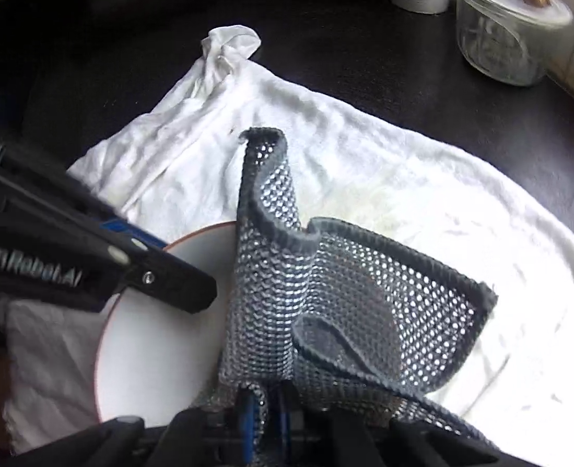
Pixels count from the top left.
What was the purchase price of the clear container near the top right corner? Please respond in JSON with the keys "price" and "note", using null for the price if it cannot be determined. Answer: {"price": null, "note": "The purchase price cannot be determined from the photo."}
Tell me how far into the scene the dark countertop at <397, 64> sits, measured from the camera. Answer: 0.314 meters
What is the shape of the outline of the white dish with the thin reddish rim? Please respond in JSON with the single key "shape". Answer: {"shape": "round"}
Pick the nearer of the spot at <328, 214> and the spot at <372, 103>. Answer: The spot at <328, 214>
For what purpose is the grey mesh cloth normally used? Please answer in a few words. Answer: Wiping or scrubbing surfaces and dishes.
